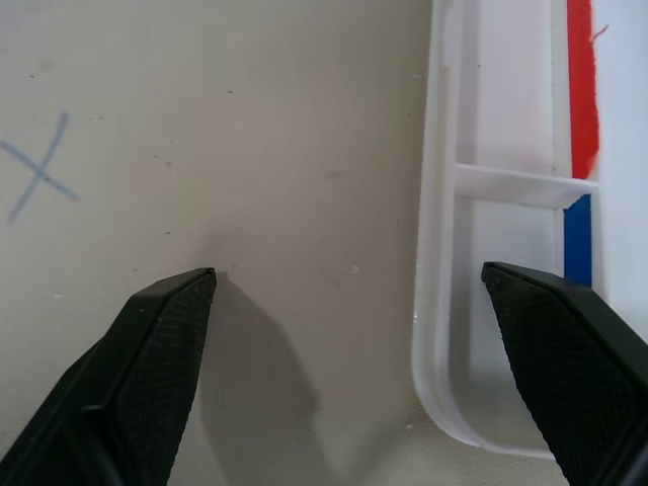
Who's farther from the camera here, the surface at [457, 412] or the surface at [267, 209]? Reply in plain English.
=> Farther: the surface at [267, 209]
Distance of the surface at [389, 300] from the lens (cm)? Reply in plain English.
=> Depth: 10.2 centimetres.
How far from the surface at [457, 412] is the surface at [307, 178] (cm)? Reply in plain English.
=> Best guess: 6.9 centimetres.
